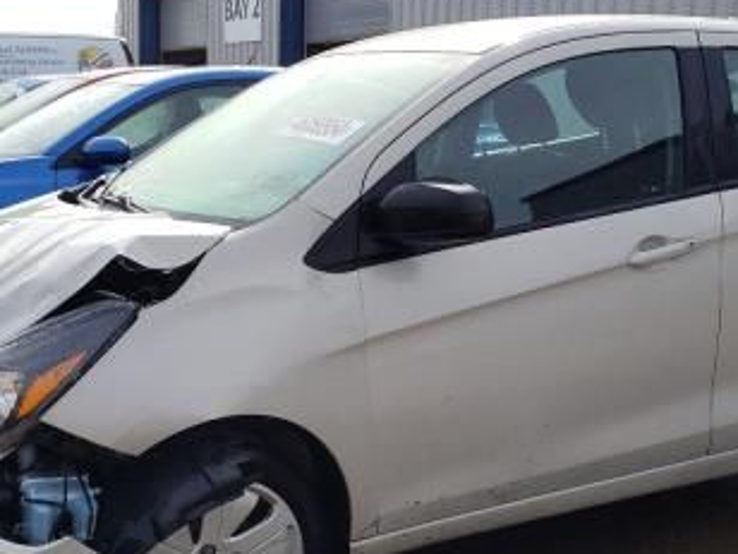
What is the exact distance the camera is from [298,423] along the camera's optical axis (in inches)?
118

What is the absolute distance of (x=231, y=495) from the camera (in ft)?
9.54

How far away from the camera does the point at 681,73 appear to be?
378 cm

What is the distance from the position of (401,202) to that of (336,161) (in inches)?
10.4

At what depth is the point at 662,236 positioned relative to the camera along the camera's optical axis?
3.57 metres

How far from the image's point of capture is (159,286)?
2.97 metres

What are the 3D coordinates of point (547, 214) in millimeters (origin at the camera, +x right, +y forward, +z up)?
(500, 3454, 173)

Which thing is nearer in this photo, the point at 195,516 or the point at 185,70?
the point at 195,516

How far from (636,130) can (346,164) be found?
3.18 feet

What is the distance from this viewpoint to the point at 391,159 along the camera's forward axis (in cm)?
325

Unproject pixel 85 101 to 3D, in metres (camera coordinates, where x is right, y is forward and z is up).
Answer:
(-1.60, 7.07, 0.98)

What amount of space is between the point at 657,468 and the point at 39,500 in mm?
1837

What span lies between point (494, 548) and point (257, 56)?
20.0 m

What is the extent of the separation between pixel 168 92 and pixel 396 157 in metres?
3.95

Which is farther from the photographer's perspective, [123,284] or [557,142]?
[557,142]

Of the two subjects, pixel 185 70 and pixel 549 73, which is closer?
pixel 549 73

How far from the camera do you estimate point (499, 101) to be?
345 centimetres

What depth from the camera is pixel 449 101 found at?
3.37 meters

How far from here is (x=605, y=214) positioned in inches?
139

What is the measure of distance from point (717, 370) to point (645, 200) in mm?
574

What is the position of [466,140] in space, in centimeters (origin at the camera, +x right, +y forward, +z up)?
(27, 339, 37)

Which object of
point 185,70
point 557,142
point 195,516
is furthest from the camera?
point 185,70

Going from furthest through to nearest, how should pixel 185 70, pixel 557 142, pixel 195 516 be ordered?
pixel 185 70 → pixel 557 142 → pixel 195 516
